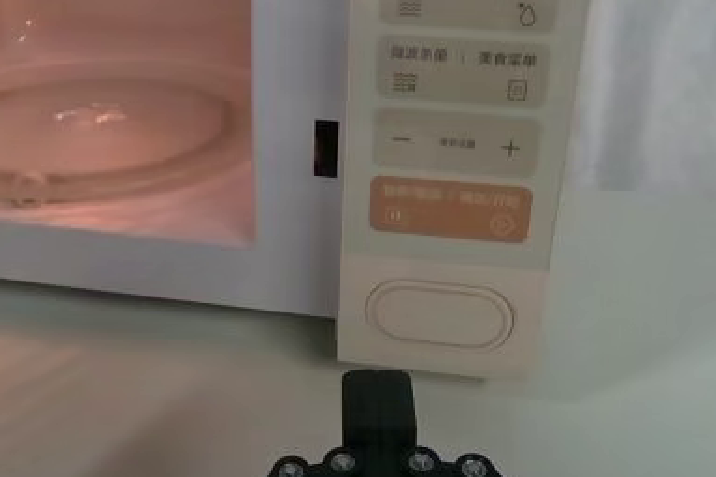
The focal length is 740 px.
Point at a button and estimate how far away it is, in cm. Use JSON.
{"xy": [440, 315], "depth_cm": 28.9}
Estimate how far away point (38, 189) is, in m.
0.36
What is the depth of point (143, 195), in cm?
36.9
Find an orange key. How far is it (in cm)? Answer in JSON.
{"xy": [451, 210], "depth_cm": 27.2}
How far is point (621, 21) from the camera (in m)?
0.56
